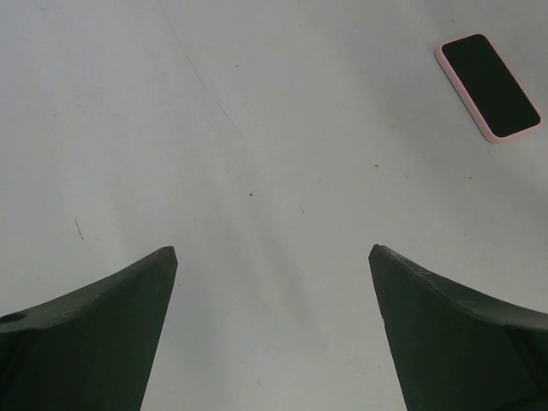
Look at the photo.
Is the left half of the image free of the phone? -> Yes
Does the left side of the frame lie nearer to the pink case @ column 440, row 56 than the right side does? -> No
If the image centre were the origin and the x-axis pointed left, would the pink case @ column 440, row 56's x value be negative or positive? -> Negative
To separate the phone from the gripper, is it good advice to move the phone toward the camera image's left? -> No
